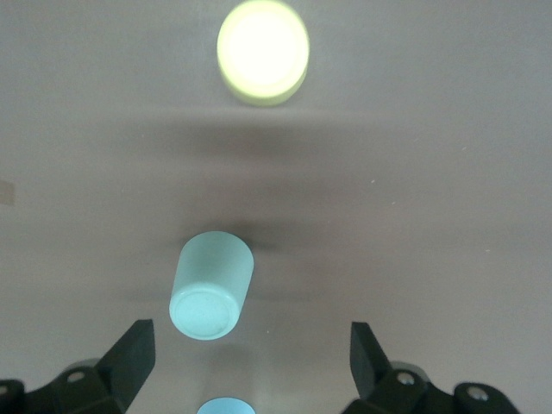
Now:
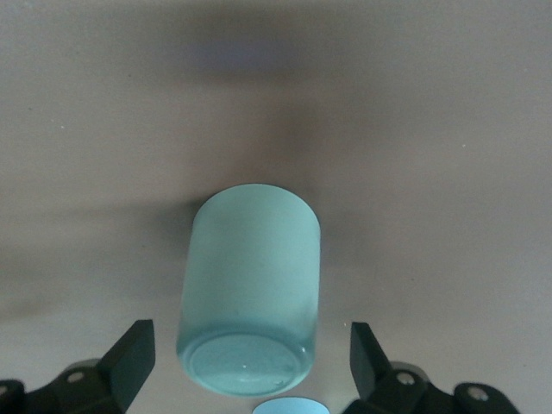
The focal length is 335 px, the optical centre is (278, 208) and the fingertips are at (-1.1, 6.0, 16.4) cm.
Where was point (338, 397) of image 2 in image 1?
[263, 401]
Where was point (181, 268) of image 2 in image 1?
[170, 278]
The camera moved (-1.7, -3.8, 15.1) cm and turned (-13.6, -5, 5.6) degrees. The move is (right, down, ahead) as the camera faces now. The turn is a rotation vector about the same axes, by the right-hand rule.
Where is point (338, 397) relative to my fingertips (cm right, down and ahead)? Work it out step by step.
Same point in image 1: (263, 401)
Lens distortion: small
Corrected for the turn = (263, 401) rotated by (13.6, 5, -5.6) degrees = (306, 306)
Shift in y = 306 - 397 = -91 px
Pixels from centre = 306 - 208 = 98 px
Depth = (focal length * move down - pixels from centre * move ahead) / shift = (335 * (-3.8) - 98 * 15.1) / (-91) = (-1273 - 1479.8) / (-91) = -2752.8 / (-91) = 30.3 cm
Right of the camera: about 5.5 cm
Down from the camera: about 17.3 cm
From the fingertips = (right, down, depth) - fingertips = (5.5, 17.3, 30.3) - (-1.1, 6.0, 16.4) = (6.6, 11.3, 13.9) cm
Between the fingers? no
